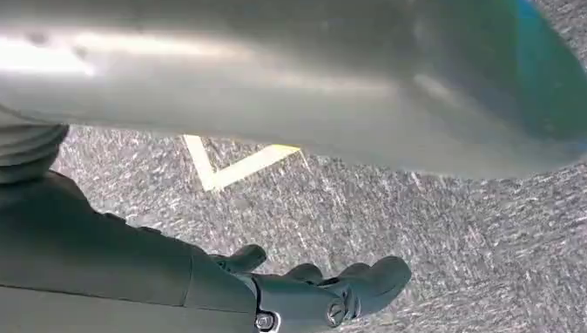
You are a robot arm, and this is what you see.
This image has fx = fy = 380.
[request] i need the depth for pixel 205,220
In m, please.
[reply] 0.843 m.
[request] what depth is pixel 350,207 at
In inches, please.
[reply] 29.3 in.
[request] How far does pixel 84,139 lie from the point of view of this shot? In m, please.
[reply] 0.917 m.
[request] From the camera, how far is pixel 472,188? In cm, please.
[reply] 67.7 cm.
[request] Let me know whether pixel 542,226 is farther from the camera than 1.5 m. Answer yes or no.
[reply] No.
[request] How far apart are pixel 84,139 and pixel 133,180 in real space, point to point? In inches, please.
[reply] 6.4 in.
